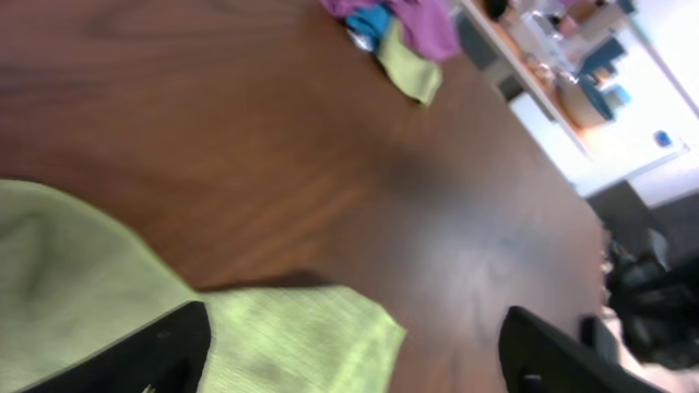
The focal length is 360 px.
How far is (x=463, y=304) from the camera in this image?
403mm

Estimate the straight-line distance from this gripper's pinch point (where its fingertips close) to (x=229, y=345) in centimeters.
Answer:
15.0

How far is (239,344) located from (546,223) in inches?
24.04

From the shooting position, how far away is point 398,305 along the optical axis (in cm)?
34.2

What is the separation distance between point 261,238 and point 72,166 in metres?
0.134

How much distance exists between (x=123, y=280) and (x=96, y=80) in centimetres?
15.8

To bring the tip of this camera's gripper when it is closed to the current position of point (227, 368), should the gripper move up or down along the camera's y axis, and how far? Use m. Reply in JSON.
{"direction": "down", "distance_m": 0.063}

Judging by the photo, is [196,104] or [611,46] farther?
[611,46]

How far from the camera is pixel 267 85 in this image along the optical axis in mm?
370

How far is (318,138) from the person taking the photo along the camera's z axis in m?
0.380

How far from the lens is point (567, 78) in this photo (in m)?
1.133

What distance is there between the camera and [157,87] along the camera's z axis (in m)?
0.290

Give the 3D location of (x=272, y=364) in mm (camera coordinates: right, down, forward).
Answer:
(-53, 110, 232)

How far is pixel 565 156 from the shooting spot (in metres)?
2.405

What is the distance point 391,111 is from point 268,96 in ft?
0.637

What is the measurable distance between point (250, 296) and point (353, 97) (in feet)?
0.977

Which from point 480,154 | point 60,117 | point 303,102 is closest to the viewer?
point 60,117

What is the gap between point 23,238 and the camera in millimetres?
195

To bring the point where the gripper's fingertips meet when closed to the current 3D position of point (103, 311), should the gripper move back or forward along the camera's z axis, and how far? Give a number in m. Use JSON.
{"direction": "forward", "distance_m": 0.095}

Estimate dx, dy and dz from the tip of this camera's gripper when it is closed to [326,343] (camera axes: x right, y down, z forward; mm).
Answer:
(-17, 67, 149)

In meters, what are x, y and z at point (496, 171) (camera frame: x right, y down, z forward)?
(0.250, -0.044, 0.617)

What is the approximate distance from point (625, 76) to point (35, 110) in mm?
2546

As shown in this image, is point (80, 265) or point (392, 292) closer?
point (80, 265)

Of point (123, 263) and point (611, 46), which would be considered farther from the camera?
point (611, 46)

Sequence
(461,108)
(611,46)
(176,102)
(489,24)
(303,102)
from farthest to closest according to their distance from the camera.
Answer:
1. (611,46)
2. (489,24)
3. (461,108)
4. (303,102)
5. (176,102)

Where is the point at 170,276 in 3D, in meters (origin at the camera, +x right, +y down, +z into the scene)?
(-0.112, 0.049, 0.218)

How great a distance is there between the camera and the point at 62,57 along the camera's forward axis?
10.02 inches
